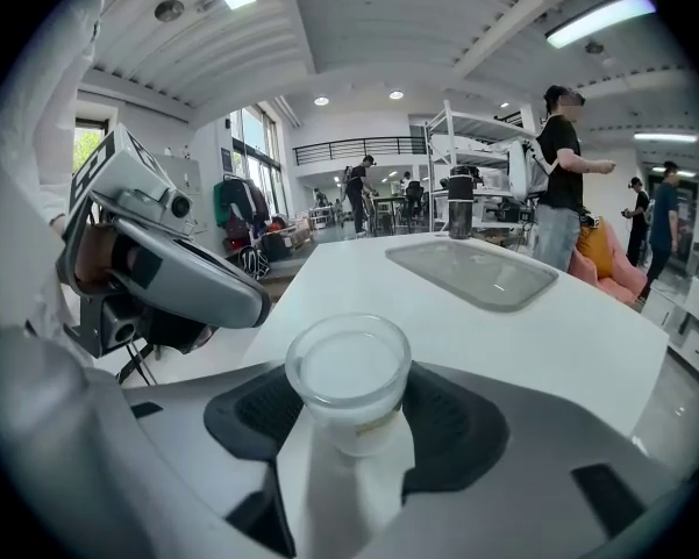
**Question:** The surface at (414,223) is how far from the camera (cm)?
**Answer:** roughly 433 centimetres

**Question:** What is the direct line distance between the surface at (337,257) and the surface at (361,187) (cm)?
**Answer:** roughly 345 centimetres

**Question:** camera to the surface at (337,257) distance pls
I need it in cm.
**Answer:** roughly 53 centimetres

